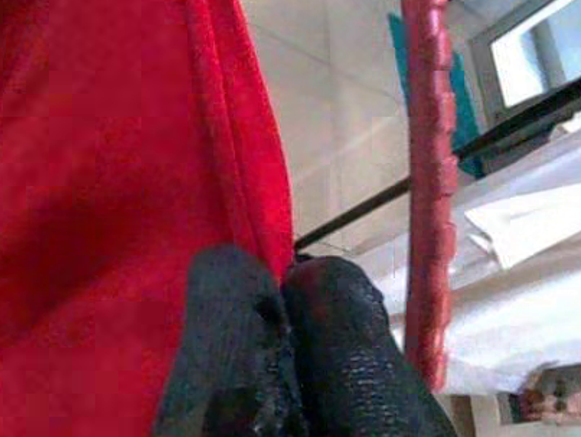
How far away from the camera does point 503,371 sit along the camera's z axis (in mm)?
676

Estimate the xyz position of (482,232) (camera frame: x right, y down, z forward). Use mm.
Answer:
(200, 16, 629)

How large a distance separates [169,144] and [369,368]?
0.078 m

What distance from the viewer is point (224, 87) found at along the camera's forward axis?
0.119 metres

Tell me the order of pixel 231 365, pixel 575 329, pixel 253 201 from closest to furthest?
1. pixel 231 365
2. pixel 253 201
3. pixel 575 329

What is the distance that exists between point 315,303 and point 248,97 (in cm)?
5.5

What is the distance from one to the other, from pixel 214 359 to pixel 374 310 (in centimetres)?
2.5

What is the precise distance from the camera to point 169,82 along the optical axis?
0.129 m

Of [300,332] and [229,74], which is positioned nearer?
[300,332]

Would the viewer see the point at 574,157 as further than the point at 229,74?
Yes

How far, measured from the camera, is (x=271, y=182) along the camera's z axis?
0.370ft

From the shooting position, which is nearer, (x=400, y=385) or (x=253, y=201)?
(x=400, y=385)

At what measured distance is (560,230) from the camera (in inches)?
23.50

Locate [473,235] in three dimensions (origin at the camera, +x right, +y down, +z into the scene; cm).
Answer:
(19.4, 1.9, 63.9)

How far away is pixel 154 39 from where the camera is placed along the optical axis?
13.1 cm

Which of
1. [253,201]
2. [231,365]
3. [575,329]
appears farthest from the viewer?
[575,329]

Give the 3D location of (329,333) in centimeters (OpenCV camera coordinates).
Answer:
(0.5, 1.4, 7.3)

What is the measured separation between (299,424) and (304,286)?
2.5 centimetres

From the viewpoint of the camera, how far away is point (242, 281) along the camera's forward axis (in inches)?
3.13

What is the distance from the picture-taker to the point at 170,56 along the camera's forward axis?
12.9 centimetres

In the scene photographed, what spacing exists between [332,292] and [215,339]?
20 millimetres

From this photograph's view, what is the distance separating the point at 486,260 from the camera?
2.117ft

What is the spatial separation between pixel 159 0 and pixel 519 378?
0.633m
